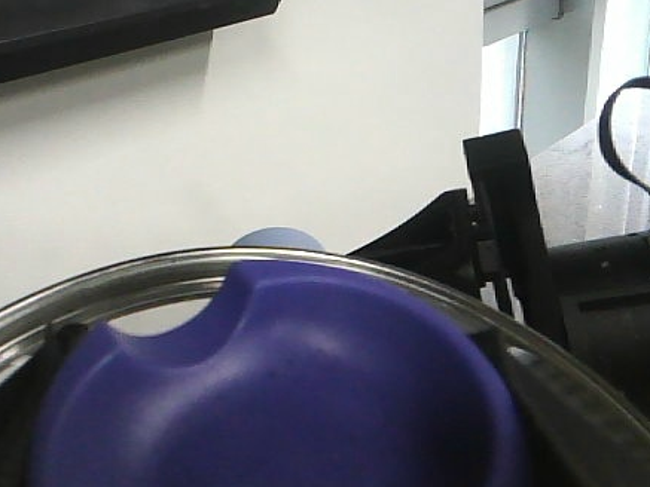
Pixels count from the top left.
Q1. Given the spot at pixel column 268, row 89 and the spot at pixel column 635, row 481, return the one closer to the camera.
a: the spot at pixel column 268, row 89
b: the spot at pixel column 635, row 481
A1. b

Q2. Given the spot at pixel column 432, row 248 and the spot at pixel column 408, row 128, return the one closer to the camera.
a: the spot at pixel column 432, row 248
b: the spot at pixel column 408, row 128
A2. a

Q3. Given the spot at pixel column 339, row 226 and the spot at pixel column 543, row 404, return the one closer to the camera.
a: the spot at pixel column 339, row 226
b: the spot at pixel column 543, row 404
A3. b

Q4. Measure how far the spot at pixel column 432, row 248 and the spot at pixel column 408, row 128 are from each other.
a: 815 mm
b: 504 mm
A4. b

Q5. How far away from the viewer does the spot at pixel column 240, row 471 sit?
a: 66 mm
b: 155 mm
c: 43 mm
d: 102 mm
A5. d

